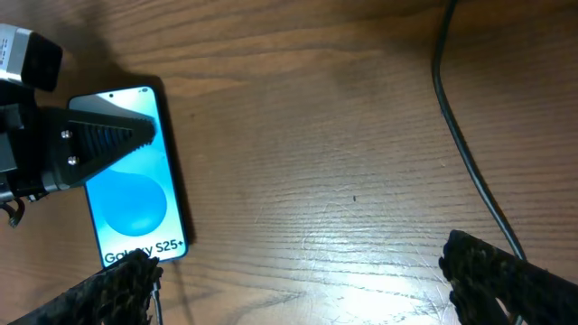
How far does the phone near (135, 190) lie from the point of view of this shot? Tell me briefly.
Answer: It's about 26.0 cm away.
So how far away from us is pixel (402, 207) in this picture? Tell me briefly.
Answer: 20.7 cm or so.
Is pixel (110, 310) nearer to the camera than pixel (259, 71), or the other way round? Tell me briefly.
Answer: Pixel (110, 310) is in front.
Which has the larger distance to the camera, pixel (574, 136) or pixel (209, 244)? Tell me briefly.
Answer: pixel (209, 244)
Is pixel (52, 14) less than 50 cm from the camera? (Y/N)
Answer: Y.
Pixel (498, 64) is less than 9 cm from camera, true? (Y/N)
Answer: N.
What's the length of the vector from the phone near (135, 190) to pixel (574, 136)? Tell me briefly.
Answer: approx 31.7 cm
